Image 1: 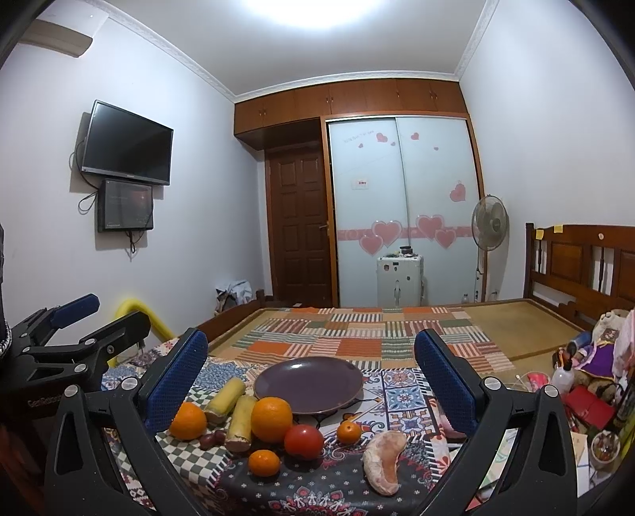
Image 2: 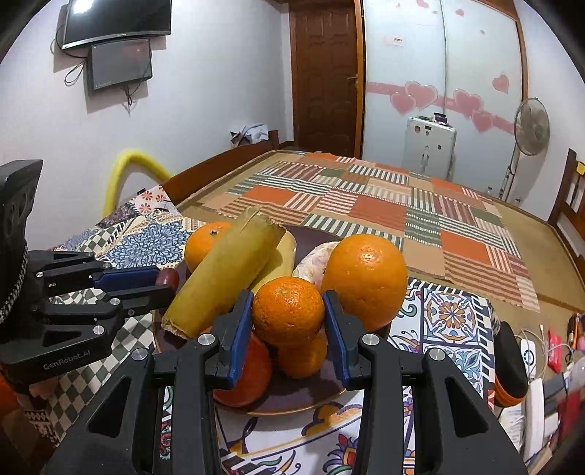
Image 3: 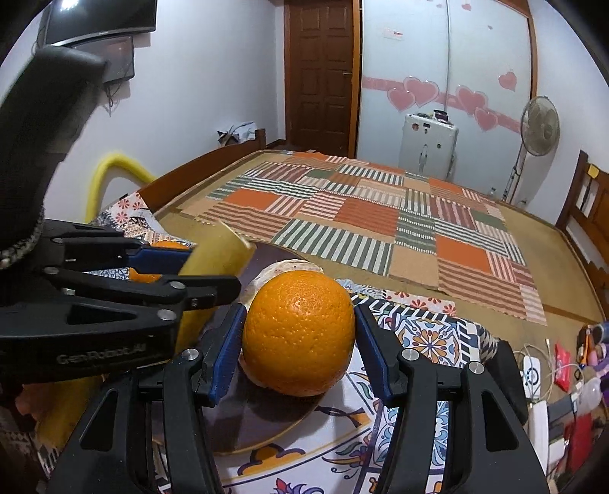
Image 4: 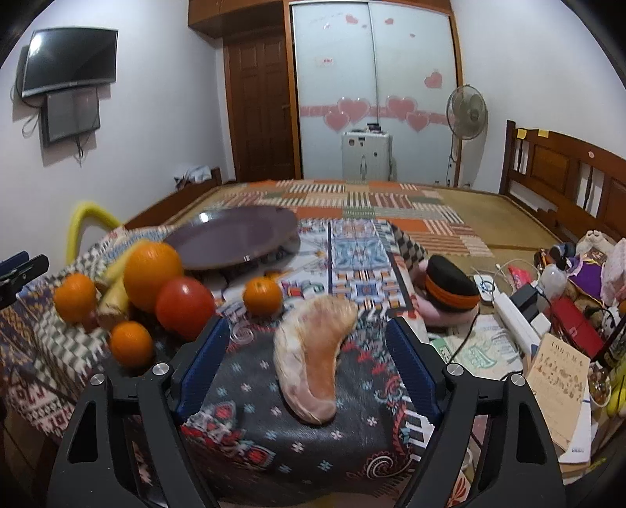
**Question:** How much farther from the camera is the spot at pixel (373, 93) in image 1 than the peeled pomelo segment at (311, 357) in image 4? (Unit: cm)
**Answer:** 186 cm

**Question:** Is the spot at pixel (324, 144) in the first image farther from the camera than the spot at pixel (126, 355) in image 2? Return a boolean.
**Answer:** True

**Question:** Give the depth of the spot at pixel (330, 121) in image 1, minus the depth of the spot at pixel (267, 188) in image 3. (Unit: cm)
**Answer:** 134 cm

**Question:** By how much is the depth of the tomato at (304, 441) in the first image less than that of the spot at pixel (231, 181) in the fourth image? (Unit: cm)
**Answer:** 267 cm

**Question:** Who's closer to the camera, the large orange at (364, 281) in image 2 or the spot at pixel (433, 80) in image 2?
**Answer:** The large orange at (364, 281) in image 2

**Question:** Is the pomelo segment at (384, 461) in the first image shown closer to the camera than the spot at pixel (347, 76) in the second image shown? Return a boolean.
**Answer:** True

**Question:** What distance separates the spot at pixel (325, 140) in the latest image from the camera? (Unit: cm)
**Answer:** ~197 cm

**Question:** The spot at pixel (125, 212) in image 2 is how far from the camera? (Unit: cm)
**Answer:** ~56 cm

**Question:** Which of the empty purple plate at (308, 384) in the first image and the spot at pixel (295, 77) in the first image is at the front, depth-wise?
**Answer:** The empty purple plate at (308, 384) in the first image

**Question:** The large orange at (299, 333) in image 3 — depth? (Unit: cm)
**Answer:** ~9 cm

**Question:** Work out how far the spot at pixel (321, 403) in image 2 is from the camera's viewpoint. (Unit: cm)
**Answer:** ~10 cm

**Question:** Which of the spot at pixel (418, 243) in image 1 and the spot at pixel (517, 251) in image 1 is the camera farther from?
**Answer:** The spot at pixel (418, 243) in image 1

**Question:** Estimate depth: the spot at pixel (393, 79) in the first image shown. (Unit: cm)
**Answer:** ~192 cm

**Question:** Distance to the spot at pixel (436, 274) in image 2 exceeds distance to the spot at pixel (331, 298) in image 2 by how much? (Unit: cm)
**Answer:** ~35 cm

